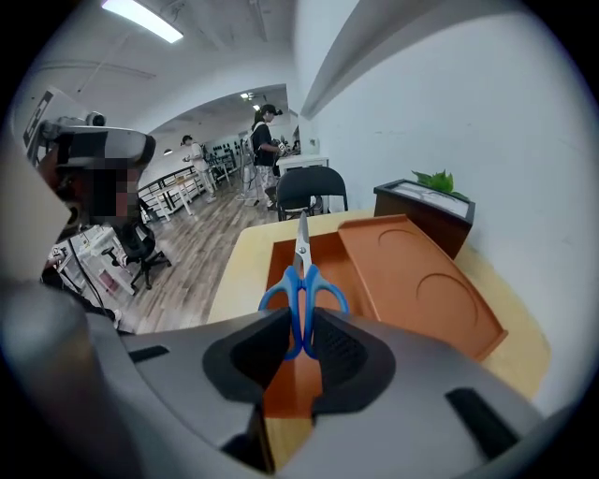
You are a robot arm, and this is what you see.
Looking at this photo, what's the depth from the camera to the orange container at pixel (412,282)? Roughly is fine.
about 14 centimeters
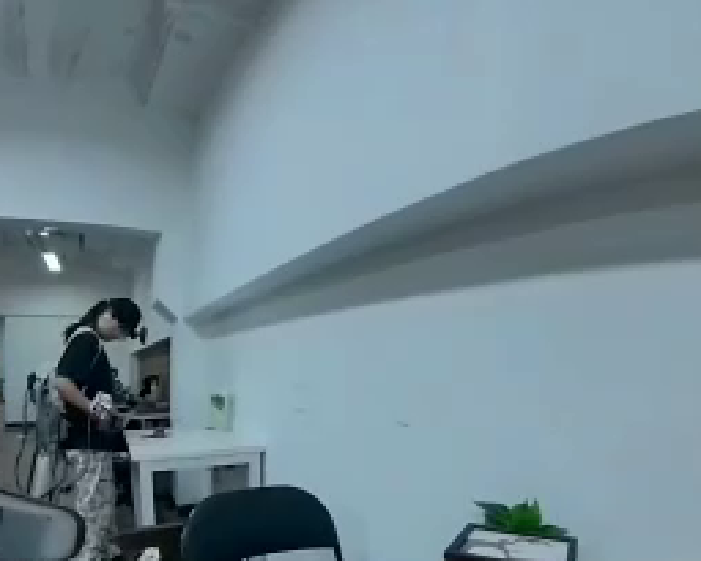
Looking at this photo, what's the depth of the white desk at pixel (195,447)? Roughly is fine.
about 188 centimeters
